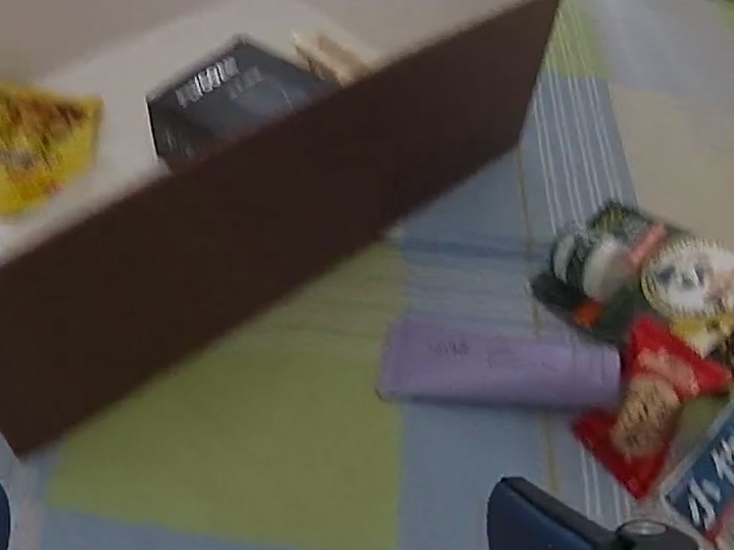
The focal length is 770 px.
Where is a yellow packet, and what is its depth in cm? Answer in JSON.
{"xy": [20, 145], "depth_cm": 42.5}
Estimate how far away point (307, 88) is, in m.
0.41
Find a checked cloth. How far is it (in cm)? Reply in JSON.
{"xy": [225, 466], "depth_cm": 32.8}
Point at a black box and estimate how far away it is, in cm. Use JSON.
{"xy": [230, 104], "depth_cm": 39.9}
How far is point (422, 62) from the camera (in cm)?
32.0
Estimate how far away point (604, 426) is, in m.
0.32
